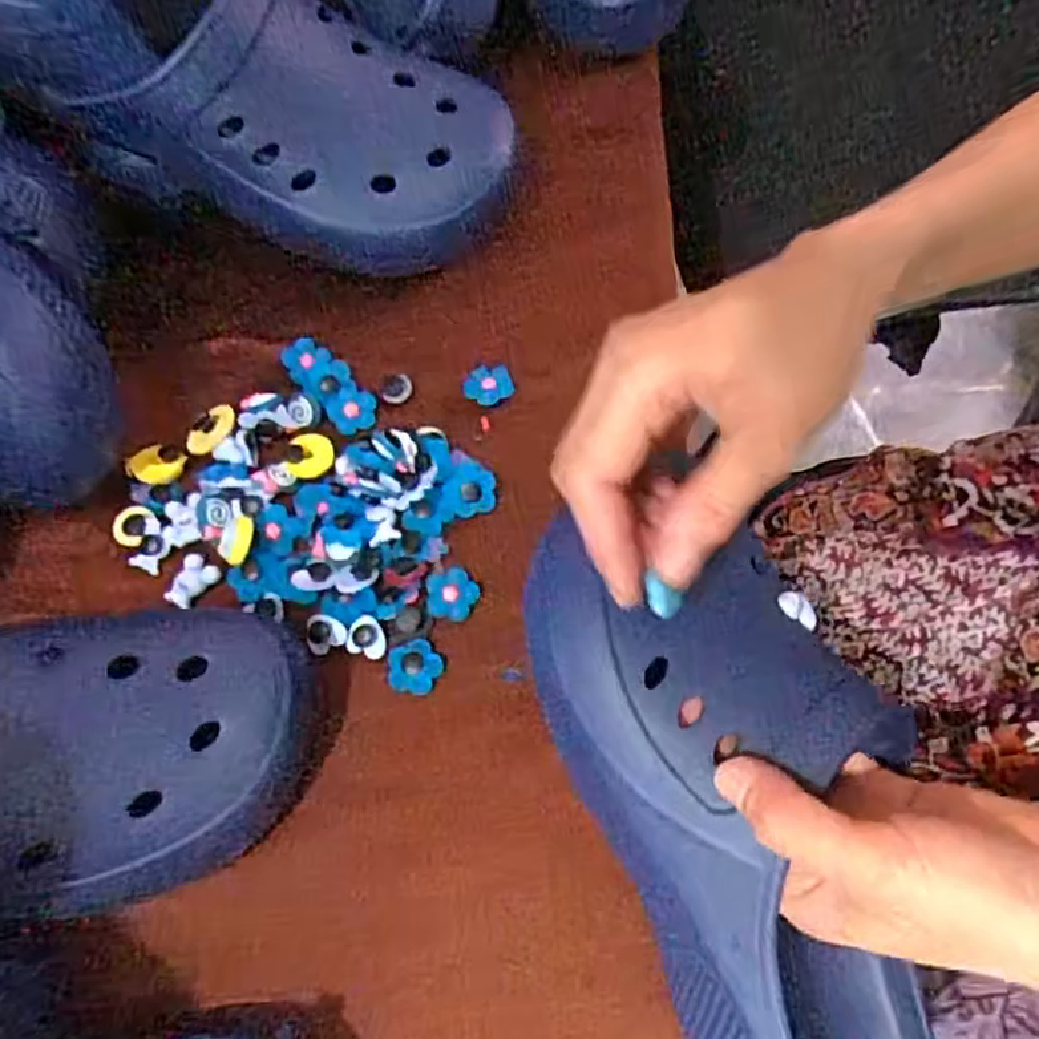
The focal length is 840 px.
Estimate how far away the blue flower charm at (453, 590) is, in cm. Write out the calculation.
Endpoints: (453, 565), (453, 622)
Actual span: about 2.7 cm
Span in pixels = 622 - 565 = 57 px
Distance from the camera = focal length * actual span / span in pixels = 840 * 2.7 / 57 = 39.8 cm
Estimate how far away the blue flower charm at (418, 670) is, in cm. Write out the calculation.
Endpoints: (385, 666), (445, 666)
Actual span: about 2.7 cm
Span in pixels = 445 - 385 = 60 px
Distance from the camera = focal length * actual span / span in pixels = 840 * 2.7 / 60 = 37.8 cm
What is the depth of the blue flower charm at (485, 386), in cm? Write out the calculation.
Endpoints: (462, 386), (515, 386)
Actual span: about 2.7 cm
Span in pixels = 515 - 462 = 53 px
Distance from the camera = focal length * actual span / span in pixels = 840 * 2.7 / 53 = 42.8 cm
